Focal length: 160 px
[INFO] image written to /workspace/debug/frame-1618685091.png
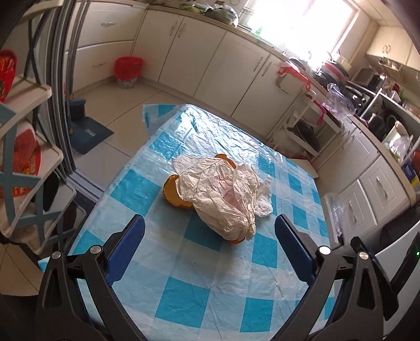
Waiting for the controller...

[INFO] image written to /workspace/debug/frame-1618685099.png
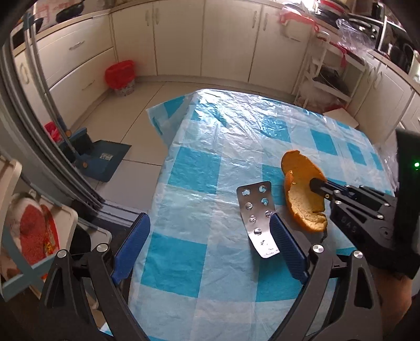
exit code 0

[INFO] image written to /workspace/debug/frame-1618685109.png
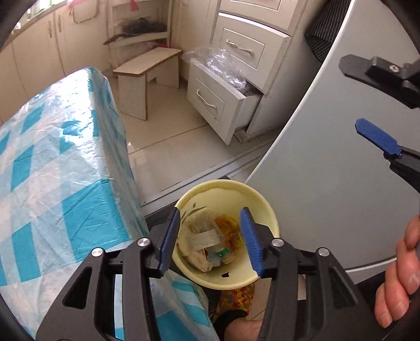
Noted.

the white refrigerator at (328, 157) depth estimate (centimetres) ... 24
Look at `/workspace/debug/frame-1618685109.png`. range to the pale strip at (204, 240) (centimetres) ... 39
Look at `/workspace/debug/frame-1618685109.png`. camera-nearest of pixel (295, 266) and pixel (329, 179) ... pixel (295, 266)
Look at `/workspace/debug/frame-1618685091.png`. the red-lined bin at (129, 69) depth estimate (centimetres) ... 99
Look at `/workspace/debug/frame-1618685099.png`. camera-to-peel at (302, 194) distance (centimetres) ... 16
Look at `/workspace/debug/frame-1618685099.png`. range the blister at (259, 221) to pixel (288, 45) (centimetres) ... 119
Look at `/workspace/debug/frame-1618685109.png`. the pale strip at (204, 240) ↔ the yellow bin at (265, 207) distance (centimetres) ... 18
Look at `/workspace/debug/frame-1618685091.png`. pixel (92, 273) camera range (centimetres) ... 5
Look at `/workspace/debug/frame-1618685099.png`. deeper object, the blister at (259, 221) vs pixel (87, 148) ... pixel (87, 148)
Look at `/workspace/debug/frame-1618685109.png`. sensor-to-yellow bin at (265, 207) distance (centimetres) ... 32
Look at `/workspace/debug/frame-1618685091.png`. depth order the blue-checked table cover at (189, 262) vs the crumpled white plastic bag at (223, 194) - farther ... crumpled white plastic bag
